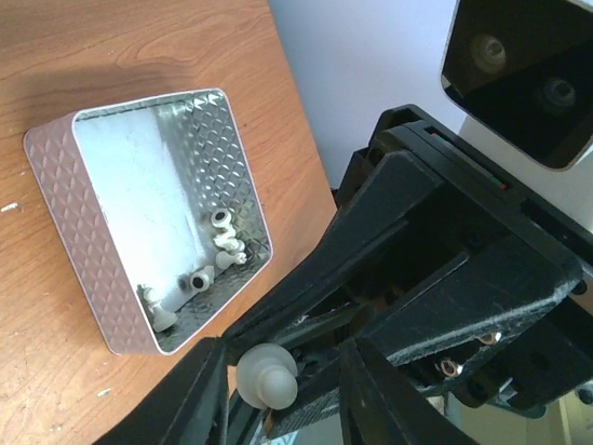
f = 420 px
As far as I can tell, the spot at pixel 376,239 is 11.6 cm from the camera.
In camera coordinates, the spot at pixel 11,251 has a depth of 24.7 cm.
Of the spot at pixel 268,97 and the spot at pixel 477,386, the camera is closer to the spot at pixel 477,386.
The spot at pixel 477,386 and the spot at pixel 268,97 sit about 46.6 cm from each other.
Measured from the camera, the spot at pixel 435,171 is 12.8 cm away.
The picture puts the spot at pixel 547,321 at a depth of 13.1 cm.
In camera coordinates, the spot at pixel 152,290 has a depth of 33.5 cm.
